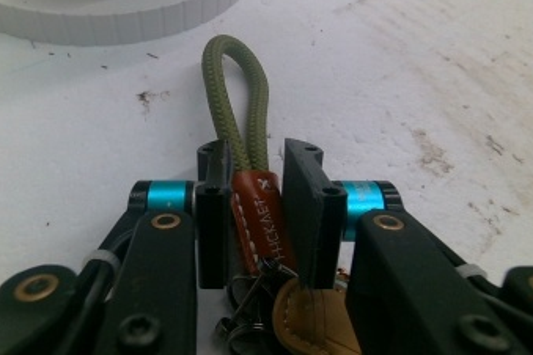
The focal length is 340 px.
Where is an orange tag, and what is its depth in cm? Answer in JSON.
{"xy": [255, 198], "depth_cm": 9.7}
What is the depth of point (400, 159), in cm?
13.5
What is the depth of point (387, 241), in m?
0.067
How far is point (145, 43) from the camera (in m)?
0.156
